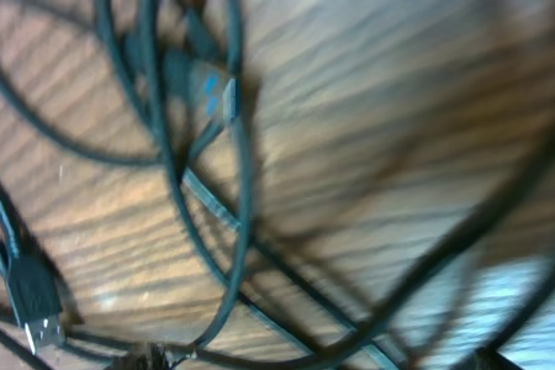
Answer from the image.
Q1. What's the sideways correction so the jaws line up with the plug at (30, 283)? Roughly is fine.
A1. Left by 0.12 metres

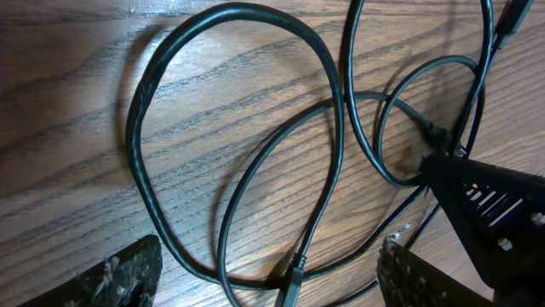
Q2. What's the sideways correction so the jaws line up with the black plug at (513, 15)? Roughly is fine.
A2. Right by 0.17 metres

